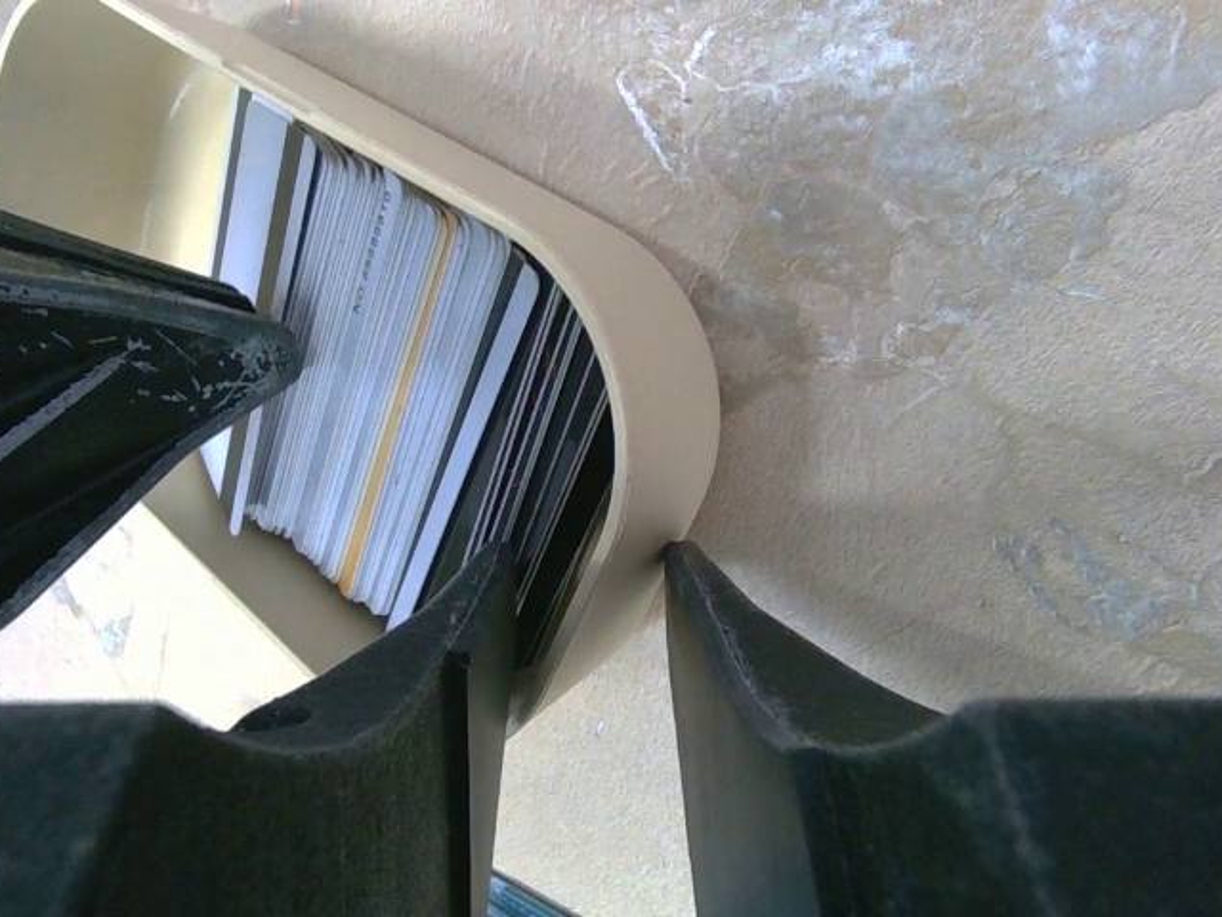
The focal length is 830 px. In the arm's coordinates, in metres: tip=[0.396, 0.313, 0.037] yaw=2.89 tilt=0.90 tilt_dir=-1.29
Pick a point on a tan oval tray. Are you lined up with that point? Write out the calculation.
Tan oval tray: pixel (125, 71)
Where the gripper would land, going straight down: (589, 557)
Offset right in the image: about -0.135 m
Offset up in the image: about 0.105 m
Image right, in the arm's axes = (cos(yaw), sin(yaw)) = (cos(2.89), sin(2.89)) = (-0.969, 0.249)
Image up, in the arm's axes = (-sin(yaw), cos(yaw)) = (-0.249, -0.969)
Move = offset right * image right + offset up * image up = -0.135 * (-0.969, 0.249) + 0.105 * (-0.249, -0.969) = (0.105, -0.135) m
Target = tip + move = (0.396, 0.313) + (0.105, -0.135) = (0.501, 0.178) m
Distance to move = sqrt(0.105^2 + (-0.135)^2) = 0.171 m
Lined up (within 0.02 m)? 0.171 >= 0.02, so no
